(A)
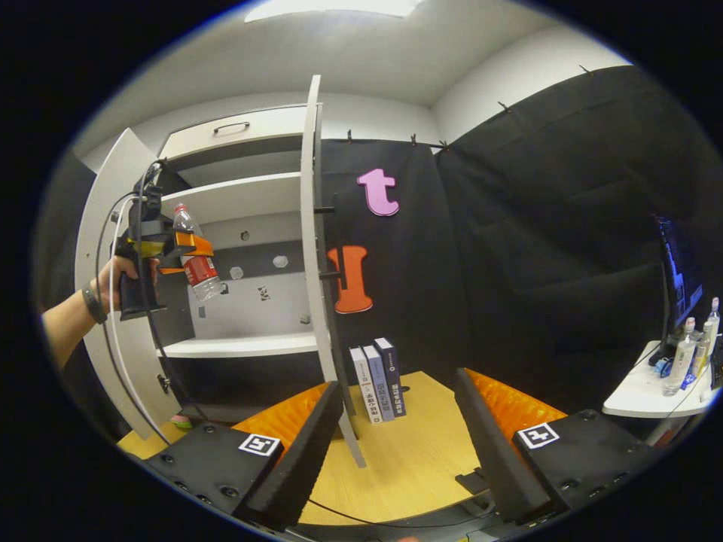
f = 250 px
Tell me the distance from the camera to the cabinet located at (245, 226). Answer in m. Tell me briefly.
I'd say 0.821 m.

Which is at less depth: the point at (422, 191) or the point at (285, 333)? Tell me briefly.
The point at (285, 333) is in front.

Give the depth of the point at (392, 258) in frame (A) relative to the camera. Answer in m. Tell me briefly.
It's 1.037 m away.

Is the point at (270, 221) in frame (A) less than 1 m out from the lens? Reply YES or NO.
YES

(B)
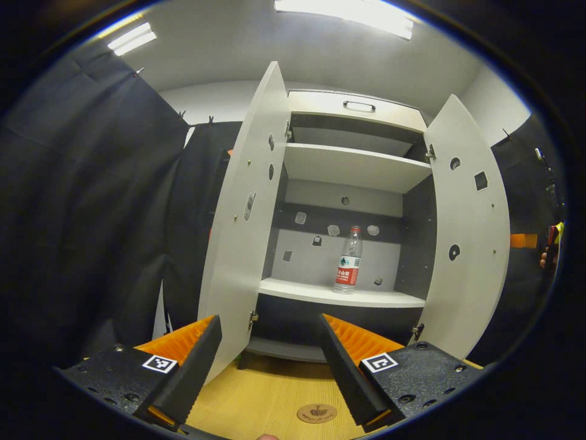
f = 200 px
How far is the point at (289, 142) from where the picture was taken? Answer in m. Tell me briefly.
I'd say 0.589 m.

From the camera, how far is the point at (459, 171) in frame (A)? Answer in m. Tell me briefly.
1.090 m from the camera.

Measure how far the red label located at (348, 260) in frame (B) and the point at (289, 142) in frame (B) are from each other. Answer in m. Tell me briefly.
~0.450 m

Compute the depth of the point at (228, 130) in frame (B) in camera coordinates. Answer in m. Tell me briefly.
The depth is 1.049 m.

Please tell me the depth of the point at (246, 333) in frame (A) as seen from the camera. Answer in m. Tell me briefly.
Approximately 0.791 m.

